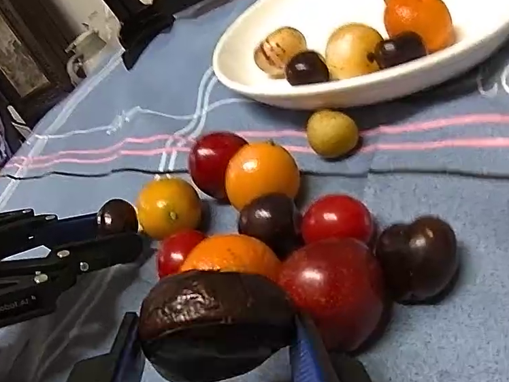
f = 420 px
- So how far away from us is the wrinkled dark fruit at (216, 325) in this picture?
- roughly 10.1 cm
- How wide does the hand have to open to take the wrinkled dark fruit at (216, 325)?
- roughly 4.2 cm
